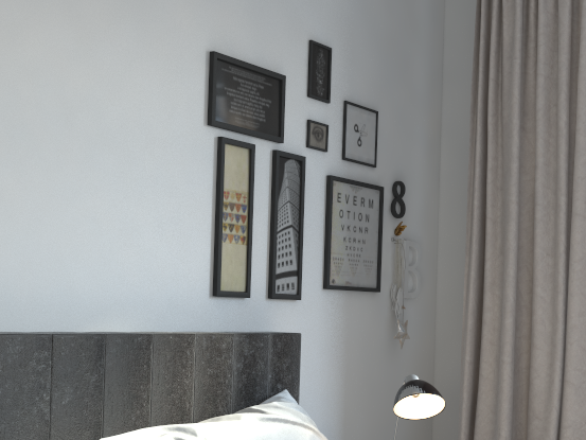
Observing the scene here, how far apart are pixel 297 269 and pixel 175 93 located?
31.1 inches

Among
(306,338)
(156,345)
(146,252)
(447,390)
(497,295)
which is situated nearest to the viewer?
(156,345)

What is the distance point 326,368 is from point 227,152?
925mm

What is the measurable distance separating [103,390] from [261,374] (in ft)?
2.06

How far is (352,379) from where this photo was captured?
3.55 metres

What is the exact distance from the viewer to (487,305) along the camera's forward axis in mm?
3642

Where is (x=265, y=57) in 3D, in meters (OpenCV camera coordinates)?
(-0.09, -0.54, 3.19)

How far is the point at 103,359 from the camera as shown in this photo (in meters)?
2.37

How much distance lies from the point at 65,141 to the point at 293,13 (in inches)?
44.7

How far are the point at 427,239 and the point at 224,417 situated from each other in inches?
66.4

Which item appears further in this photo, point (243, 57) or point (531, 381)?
point (531, 381)

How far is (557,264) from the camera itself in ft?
11.5

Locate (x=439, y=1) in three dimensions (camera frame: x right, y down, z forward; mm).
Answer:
(629, -937, 4158)

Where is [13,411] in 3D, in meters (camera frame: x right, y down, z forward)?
(-0.65, 0.44, 2.14)

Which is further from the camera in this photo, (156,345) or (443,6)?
(443,6)

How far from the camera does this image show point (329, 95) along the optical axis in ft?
11.4

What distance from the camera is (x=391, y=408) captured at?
12.4 ft

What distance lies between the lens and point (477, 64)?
3.82 m

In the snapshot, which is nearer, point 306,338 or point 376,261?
point 306,338

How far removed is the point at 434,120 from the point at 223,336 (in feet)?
5.83

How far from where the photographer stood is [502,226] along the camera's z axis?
12.1 feet

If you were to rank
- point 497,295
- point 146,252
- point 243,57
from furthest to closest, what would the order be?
1. point 497,295
2. point 243,57
3. point 146,252

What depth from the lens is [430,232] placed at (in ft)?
13.3
